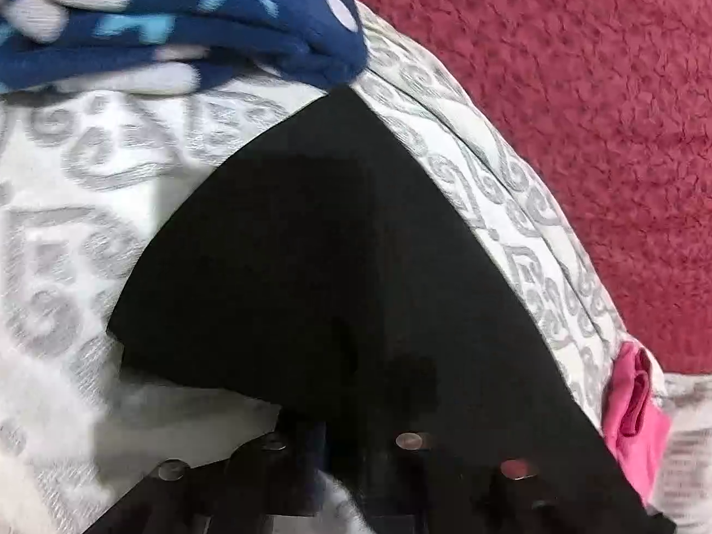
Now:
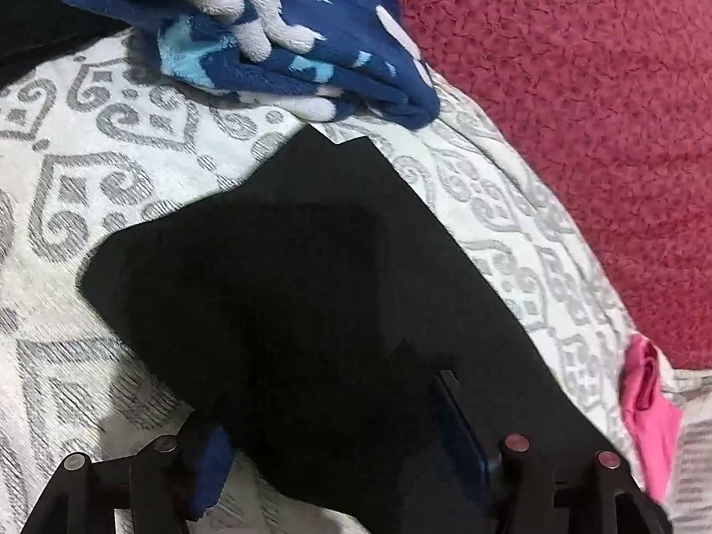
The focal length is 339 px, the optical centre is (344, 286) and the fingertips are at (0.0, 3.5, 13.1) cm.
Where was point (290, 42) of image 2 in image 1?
[91, 1]
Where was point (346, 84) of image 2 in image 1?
[207, 38]
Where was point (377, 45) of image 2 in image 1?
out of view
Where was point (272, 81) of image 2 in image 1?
[74, 60]
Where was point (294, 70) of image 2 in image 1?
[106, 36]
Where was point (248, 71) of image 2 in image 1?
[38, 57]
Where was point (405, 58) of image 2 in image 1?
out of view
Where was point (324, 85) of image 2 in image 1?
[167, 45]
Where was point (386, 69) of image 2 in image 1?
[258, 6]
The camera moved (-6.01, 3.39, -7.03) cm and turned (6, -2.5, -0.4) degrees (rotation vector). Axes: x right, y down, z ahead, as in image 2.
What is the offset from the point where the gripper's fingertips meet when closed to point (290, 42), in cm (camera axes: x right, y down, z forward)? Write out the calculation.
In image 1: (91, 1)
Lens distortion: too large to triangulate
Depth ≈ 14.7 cm
Right of the camera ≈ -2.9 cm
Down from the camera ≈ -13.3 cm
Offset = (right, down, depth) − fingertips = (-2.9, -13.3, 14.7) − (0.0, 3.5, 13.1) = (-2.9, -16.8, 1.6) cm
Would closing now pinch that exact spot? no
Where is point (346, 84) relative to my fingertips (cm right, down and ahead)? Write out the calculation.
In image 1: (207, 38)
Lens distortion: too large to triangulate
Depth ≈ 19.1 cm
Right of the camera ≈ 0.2 cm
Down from the camera ≈ -13.1 cm
Offset = (right, down, depth) − fingertips = (0.2, -13.1, 19.1) − (0.0, 3.5, 13.1) = (0.2, -16.6, 6.0) cm
Would closing now pinch that exact spot? no
